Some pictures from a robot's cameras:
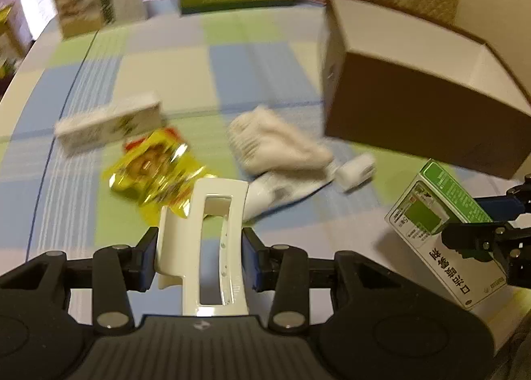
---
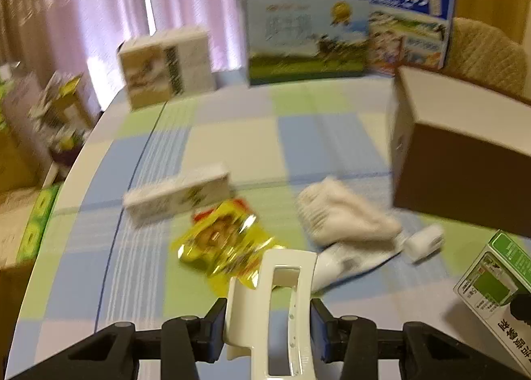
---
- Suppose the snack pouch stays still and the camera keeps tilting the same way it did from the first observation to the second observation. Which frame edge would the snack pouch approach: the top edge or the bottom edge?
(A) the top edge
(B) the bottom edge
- B
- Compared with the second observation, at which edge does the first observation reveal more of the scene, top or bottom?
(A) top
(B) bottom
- B
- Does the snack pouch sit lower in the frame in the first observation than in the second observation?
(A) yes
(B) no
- B
